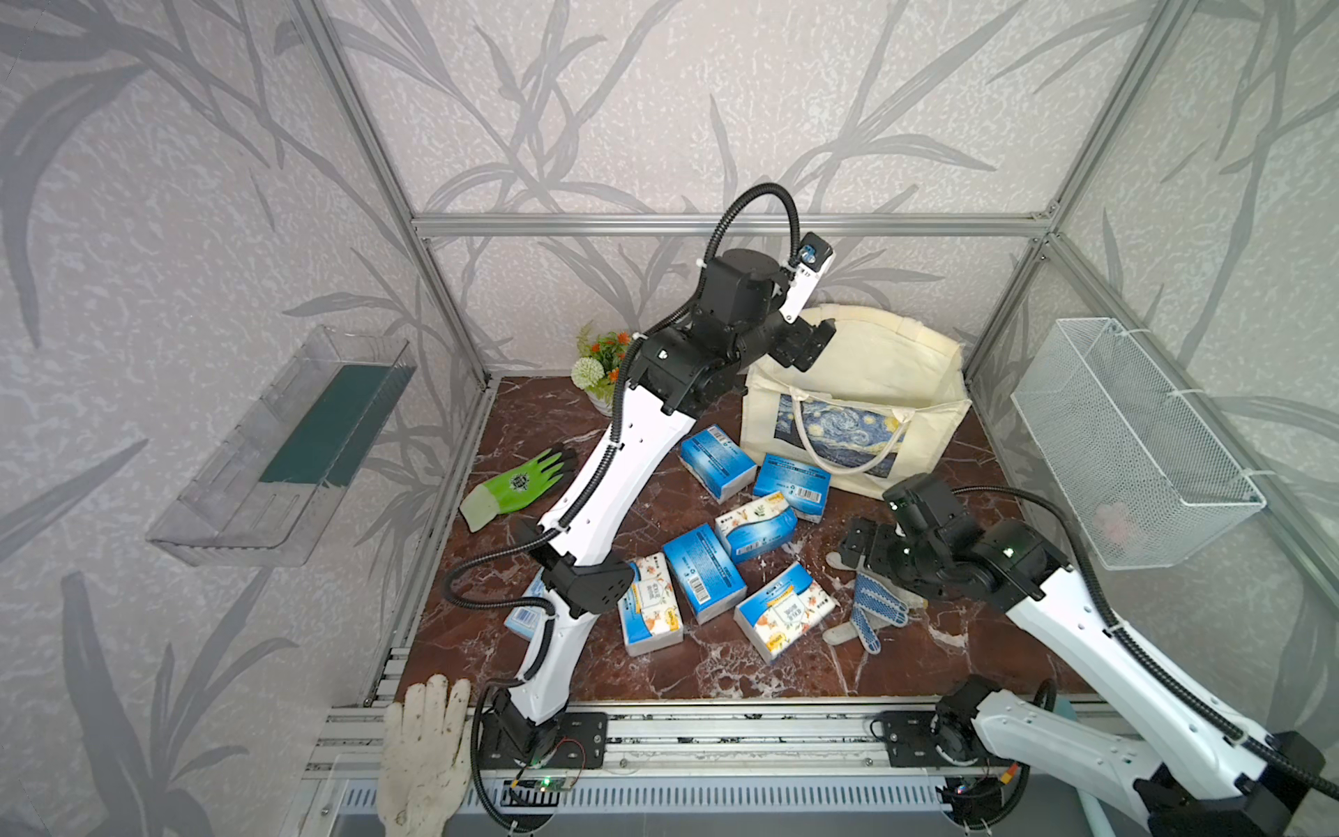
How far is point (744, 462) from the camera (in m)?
0.994
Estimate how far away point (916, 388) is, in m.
0.957
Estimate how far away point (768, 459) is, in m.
0.992
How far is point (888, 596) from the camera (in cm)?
86.3
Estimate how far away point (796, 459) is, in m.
1.008
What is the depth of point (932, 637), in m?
0.848
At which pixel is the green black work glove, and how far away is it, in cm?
(530, 483), 102.2 cm
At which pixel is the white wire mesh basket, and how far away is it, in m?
(1146, 473), 0.637 m
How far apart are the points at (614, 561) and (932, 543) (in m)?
0.341
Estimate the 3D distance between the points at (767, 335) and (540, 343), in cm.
78.5
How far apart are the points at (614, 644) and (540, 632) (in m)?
0.277
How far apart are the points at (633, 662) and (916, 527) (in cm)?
50.8
